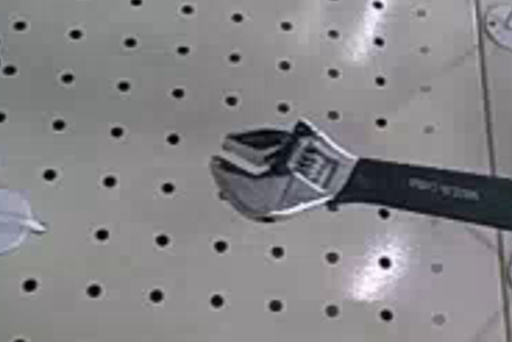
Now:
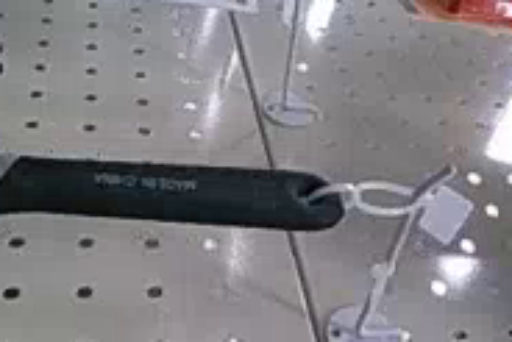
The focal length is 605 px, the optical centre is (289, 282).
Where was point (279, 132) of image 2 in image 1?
[496, 52]
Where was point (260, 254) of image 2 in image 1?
hidden
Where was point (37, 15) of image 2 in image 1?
out of view
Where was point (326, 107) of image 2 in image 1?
out of view
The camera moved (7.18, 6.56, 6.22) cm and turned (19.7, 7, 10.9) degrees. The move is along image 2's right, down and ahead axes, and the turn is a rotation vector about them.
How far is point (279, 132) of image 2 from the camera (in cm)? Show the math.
Match in image 1: (496, 52)
Lens distortion: small
With the camera's turn undone = (496, 52) rotated by (-19.7, -7, -10.9) degrees = (381, 248)
Parallax in y = 248 - 132 = 116 px
Pixels from centre = 248 - 282 = -34 px
Depth = (focal length * move down - pixels from centre * move ahead) / parallax = (605 * 6.56 - (-34) * 6.22) / 116 = (3968.8 - (-211.48)) / 116 = 4180.28 / 116 = 36.0 cm
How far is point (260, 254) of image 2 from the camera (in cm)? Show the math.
Match in image 1: hidden, so can't triangulate
Depth by eye ≈ 29.2 cm
